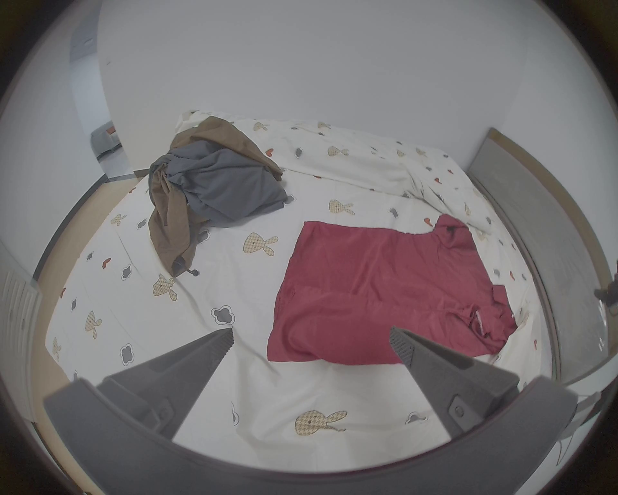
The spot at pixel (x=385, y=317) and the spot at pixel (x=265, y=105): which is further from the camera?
the spot at pixel (x=265, y=105)

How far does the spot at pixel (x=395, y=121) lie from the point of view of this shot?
30.3 in

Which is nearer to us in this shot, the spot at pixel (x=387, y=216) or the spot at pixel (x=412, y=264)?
the spot at pixel (x=412, y=264)

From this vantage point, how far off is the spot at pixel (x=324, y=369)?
9.3 in

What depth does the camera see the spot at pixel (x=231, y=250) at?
14.7 in

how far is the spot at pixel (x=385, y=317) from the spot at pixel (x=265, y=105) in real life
45.2 in

